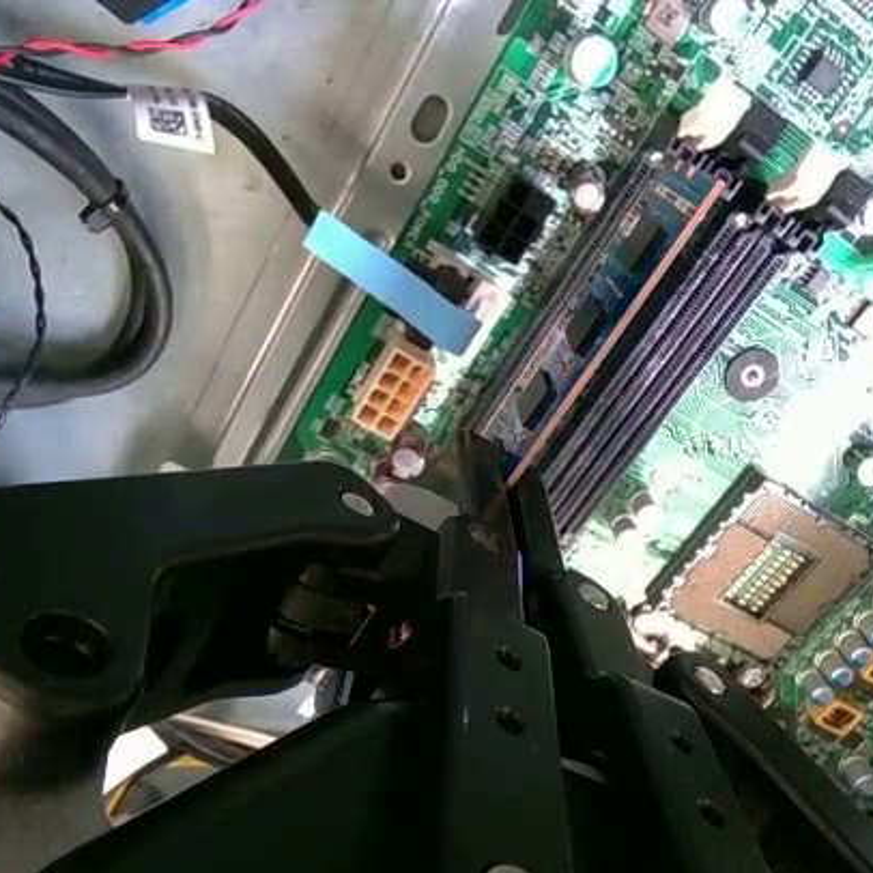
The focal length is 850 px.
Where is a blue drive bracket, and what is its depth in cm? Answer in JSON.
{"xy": [450, 327], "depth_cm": 15.6}
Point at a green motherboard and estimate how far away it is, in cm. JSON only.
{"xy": [856, 489], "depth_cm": 20.1}
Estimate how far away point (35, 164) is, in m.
0.17
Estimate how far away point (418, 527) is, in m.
0.12
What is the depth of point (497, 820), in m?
0.07
